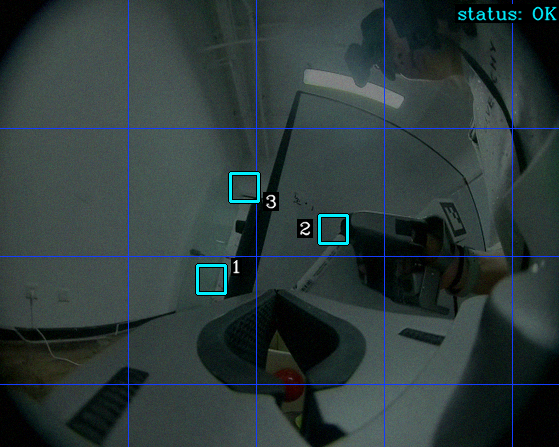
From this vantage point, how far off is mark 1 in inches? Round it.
Roughly 92 in from the viewpoint.
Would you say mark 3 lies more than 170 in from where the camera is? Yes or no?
no
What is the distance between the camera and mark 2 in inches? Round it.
About 10 in from the camera.
